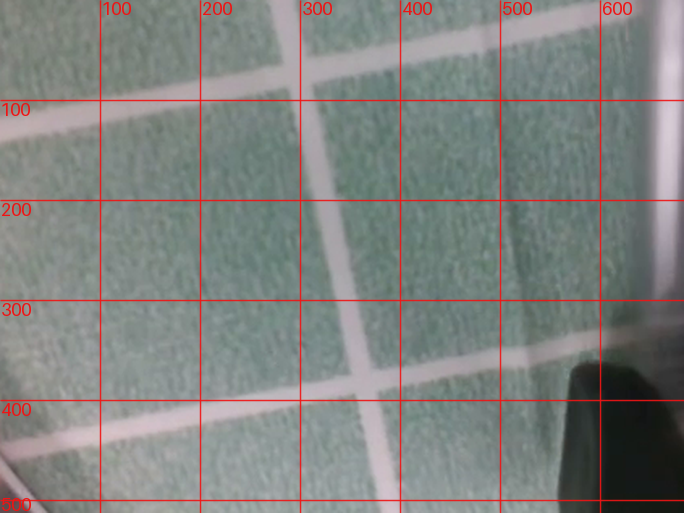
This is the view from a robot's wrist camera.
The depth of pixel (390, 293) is 11.7 cm.
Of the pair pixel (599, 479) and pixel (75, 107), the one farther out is pixel (75, 107).
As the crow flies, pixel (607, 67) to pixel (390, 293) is 3.6 cm.
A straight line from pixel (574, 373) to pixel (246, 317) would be 3.9 cm long.
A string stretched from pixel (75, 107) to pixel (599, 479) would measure 6.8 cm.
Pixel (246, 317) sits 11.8 cm from the camera.
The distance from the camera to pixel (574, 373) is 11.3 cm.
